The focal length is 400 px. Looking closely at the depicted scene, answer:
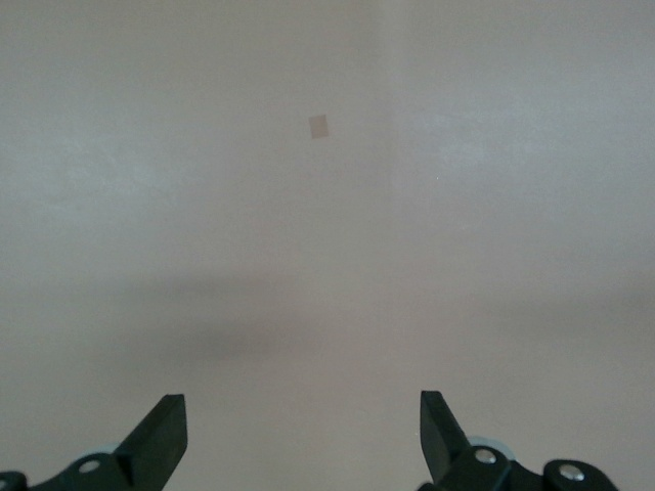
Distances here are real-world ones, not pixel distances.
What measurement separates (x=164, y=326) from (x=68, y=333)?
0.483 ft

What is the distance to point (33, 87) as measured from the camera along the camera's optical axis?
0.539 meters

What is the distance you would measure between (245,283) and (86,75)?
1.173 ft

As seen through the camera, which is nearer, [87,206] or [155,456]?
[155,456]

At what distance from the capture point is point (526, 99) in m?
0.529

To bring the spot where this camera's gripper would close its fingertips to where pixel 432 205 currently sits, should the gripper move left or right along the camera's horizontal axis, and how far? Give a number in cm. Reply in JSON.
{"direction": "right", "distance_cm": 15.1}

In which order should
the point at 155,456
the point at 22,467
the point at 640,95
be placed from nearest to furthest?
the point at 155,456
the point at 640,95
the point at 22,467

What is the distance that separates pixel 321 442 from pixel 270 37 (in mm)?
586

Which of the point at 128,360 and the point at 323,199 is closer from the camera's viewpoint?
the point at 323,199

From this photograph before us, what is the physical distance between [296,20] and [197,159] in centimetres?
22.7

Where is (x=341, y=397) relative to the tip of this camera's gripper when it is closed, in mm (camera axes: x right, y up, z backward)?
(26, -158, -427)

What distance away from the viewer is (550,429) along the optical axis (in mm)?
592

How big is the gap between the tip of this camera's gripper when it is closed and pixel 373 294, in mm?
411

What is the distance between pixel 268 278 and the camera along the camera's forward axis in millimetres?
569

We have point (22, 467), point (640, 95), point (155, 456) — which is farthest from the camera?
point (22, 467)

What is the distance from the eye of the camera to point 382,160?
54.3cm

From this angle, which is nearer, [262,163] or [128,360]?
[262,163]

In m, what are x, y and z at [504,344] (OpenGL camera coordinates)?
(0.253, -0.137, -0.575)

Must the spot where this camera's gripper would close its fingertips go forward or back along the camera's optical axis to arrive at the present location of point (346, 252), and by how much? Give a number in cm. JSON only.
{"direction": "forward", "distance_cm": 39.7}

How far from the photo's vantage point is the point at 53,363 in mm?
593

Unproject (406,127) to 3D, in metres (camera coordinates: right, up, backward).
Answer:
(0.103, 0.166, -0.537)

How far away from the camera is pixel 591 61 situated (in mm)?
521

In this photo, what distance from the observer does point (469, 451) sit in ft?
0.348

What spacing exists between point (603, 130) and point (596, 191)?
0.082 m

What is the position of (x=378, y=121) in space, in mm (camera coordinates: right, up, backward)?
(64, 174, -536)

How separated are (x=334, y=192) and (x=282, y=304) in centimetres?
17.6

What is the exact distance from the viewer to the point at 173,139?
1.788ft
